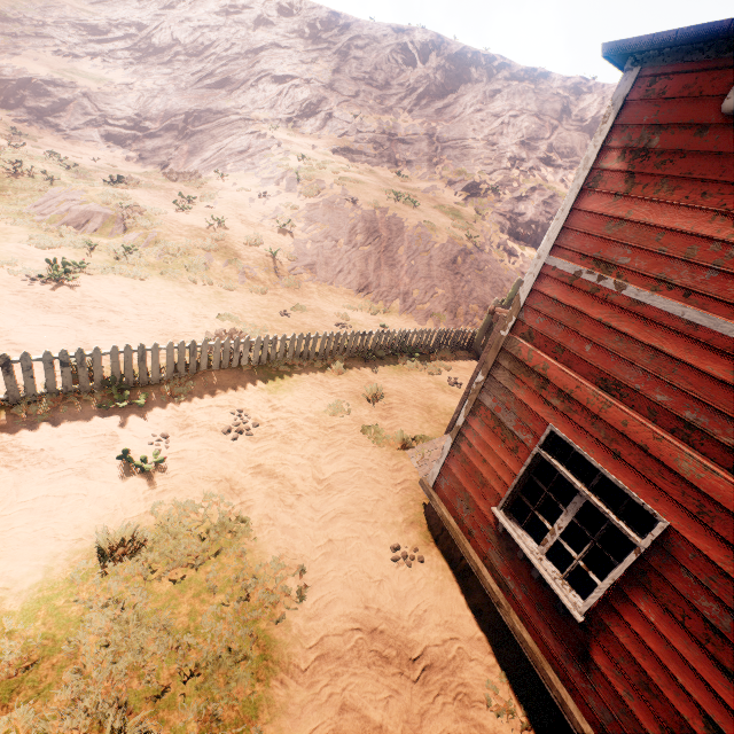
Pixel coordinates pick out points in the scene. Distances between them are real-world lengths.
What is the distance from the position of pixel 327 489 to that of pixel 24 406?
18.2 ft

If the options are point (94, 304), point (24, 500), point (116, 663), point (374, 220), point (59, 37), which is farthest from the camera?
point (59, 37)

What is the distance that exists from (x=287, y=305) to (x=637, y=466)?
12221 mm

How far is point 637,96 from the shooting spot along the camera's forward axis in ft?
12.3

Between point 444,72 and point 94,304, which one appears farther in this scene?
point 444,72

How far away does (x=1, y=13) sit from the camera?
33906 mm

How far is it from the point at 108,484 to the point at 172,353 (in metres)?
3.08

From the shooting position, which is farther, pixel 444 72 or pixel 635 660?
pixel 444 72

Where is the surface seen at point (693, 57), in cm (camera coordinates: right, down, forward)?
(295, -280, 332)

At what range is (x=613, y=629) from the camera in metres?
3.66

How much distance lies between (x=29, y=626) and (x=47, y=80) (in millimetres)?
42883

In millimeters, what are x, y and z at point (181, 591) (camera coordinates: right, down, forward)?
(-2370, 2869, 4695)

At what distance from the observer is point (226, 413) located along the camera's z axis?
312 inches

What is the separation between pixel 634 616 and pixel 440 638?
8.45ft

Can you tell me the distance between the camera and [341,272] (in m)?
17.3

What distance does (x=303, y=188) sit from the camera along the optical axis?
2064cm

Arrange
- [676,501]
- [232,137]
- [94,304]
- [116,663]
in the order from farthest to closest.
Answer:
[232,137], [94,304], [116,663], [676,501]

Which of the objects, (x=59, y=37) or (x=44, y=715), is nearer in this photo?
(x=44, y=715)

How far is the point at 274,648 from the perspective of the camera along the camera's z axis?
4441 millimetres

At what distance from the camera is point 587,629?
3891 millimetres

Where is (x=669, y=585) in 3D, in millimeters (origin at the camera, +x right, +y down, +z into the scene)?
(2705, 1956, 3285)

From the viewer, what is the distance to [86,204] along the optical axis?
14.6 metres

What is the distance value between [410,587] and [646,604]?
3.11 metres
